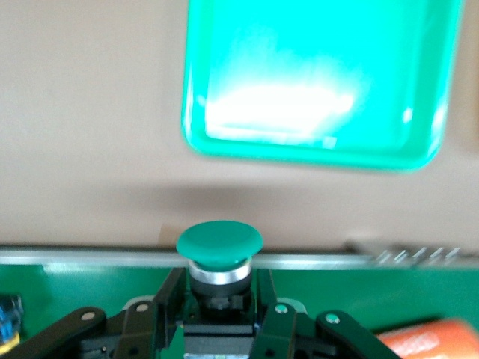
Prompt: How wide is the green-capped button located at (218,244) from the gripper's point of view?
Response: Around 1.6 inches

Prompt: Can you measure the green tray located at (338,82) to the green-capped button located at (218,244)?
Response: Around 9.4 inches

